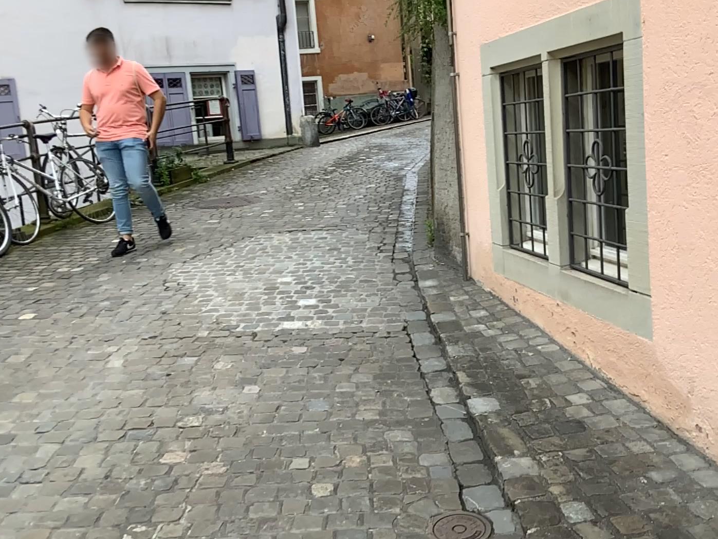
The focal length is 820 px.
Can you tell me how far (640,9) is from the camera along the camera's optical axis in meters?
2.62

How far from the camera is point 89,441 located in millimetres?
3155

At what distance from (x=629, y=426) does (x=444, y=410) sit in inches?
27.5

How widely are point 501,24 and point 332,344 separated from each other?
5.66 ft

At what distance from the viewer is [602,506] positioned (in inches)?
95.5

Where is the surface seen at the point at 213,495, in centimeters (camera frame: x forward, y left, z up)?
(273, 48, -74)

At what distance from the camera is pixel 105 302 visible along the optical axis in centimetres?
497

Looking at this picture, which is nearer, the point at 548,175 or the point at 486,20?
the point at 548,175

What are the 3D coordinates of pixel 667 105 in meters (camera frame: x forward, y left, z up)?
(2.54, -0.97, 0.52)

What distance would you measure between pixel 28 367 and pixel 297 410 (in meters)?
1.48

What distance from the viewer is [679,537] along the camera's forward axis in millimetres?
2240

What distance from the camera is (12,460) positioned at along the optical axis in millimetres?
3027

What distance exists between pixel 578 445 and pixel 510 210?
65.9 inches

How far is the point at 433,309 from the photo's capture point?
435 centimetres

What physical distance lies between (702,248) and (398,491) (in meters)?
1.23

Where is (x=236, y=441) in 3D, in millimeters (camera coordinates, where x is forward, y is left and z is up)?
(3094, 458, -641)

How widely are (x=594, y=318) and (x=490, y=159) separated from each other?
4.31 feet

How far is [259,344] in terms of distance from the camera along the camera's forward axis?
160 inches

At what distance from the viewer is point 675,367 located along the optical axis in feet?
8.87
